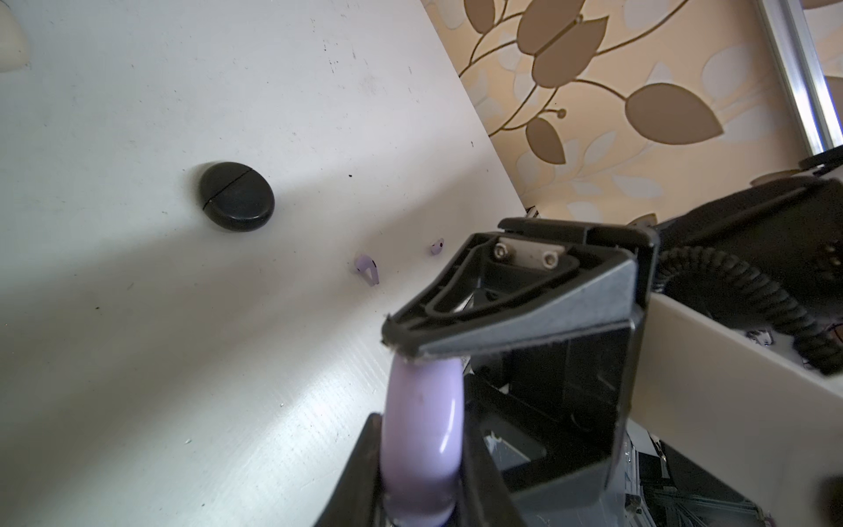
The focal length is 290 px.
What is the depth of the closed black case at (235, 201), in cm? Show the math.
Actual size ≈ 4.9 cm
Endpoints: (235, 162), (235, 231)
Size in the image = 231 − 162 = 69 px
Depth = focal length × actual size ÷ size in the image = 290 × 4.9 ÷ 69 = 20.6 cm
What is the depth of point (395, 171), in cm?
37.4
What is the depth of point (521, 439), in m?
0.12
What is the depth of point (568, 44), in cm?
54.6
